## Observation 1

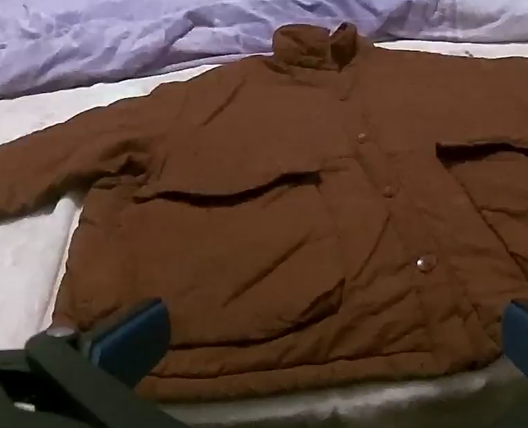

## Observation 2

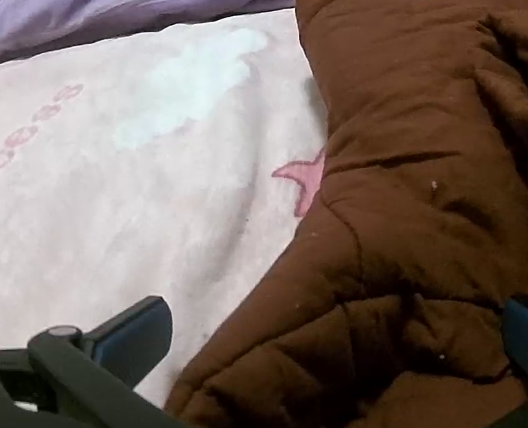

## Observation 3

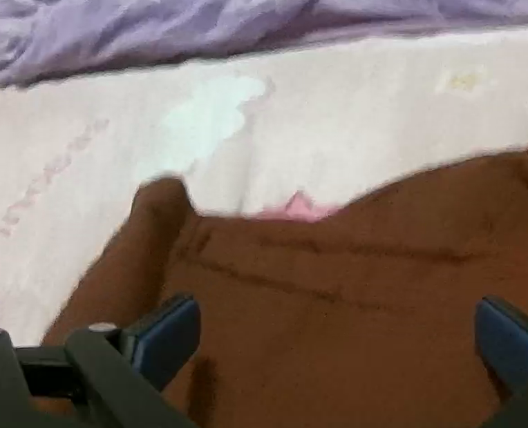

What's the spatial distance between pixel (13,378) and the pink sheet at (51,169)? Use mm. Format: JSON {"result_mm": 358}
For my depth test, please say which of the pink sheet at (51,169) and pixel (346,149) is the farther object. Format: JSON {"result": "pink sheet at (51,169)"}
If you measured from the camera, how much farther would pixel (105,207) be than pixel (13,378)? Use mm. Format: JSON {"result_mm": 269}
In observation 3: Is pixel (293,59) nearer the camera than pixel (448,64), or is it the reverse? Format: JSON {"result": "pixel (448,64)"}
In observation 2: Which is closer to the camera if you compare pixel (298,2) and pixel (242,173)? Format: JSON {"result": "pixel (242,173)"}
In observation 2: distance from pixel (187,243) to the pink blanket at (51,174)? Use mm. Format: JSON {"result_mm": 119}
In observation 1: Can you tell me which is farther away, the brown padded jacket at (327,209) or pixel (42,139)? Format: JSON {"result": "pixel (42,139)"}
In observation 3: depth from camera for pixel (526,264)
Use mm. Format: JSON {"result_mm": 188}
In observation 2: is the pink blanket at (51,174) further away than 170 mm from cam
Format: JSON {"result": true}
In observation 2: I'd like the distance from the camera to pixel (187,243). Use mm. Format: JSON {"result_mm": 207}
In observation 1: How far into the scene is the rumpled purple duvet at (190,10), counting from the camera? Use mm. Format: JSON {"result_mm": 873}
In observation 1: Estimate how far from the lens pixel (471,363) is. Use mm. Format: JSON {"result_mm": 301}
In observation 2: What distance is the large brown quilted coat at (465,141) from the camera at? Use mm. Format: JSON {"result_mm": 152}
